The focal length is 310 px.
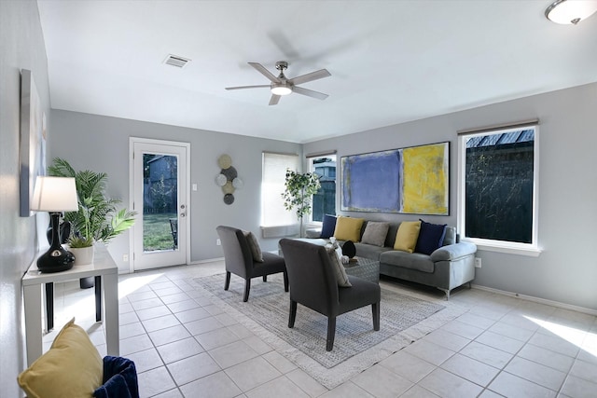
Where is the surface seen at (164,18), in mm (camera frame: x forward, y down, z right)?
(2602, -1539, -1139)

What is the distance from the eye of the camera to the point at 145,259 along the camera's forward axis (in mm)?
5027

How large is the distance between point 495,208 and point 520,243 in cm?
52

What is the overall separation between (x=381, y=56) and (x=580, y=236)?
9.59ft

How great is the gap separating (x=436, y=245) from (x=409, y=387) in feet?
7.97

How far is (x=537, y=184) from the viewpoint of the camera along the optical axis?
365 centimetres

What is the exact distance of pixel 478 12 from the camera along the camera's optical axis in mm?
2436

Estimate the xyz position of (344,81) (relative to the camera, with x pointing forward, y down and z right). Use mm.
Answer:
(4043, -1554, 610)

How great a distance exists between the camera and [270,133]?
6.27 m

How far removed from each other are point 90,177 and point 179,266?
2.09 meters

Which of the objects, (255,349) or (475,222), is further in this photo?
(475,222)

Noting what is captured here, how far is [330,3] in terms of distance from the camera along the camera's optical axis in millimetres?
2381

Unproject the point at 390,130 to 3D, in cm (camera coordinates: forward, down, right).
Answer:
(524, -117, 157)

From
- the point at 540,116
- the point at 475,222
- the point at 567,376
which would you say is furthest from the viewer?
the point at 475,222

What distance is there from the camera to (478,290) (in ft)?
13.4

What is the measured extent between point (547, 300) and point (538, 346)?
1.29 metres

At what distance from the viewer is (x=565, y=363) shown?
2.35 meters

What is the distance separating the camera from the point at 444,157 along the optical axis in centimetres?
447

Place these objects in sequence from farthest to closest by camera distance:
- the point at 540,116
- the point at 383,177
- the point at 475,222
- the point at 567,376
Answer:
1. the point at 383,177
2. the point at 475,222
3. the point at 540,116
4. the point at 567,376

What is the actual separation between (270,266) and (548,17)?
348 centimetres

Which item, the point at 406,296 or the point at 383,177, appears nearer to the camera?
the point at 406,296

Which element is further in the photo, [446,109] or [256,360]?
[446,109]

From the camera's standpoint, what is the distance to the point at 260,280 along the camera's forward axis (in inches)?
176
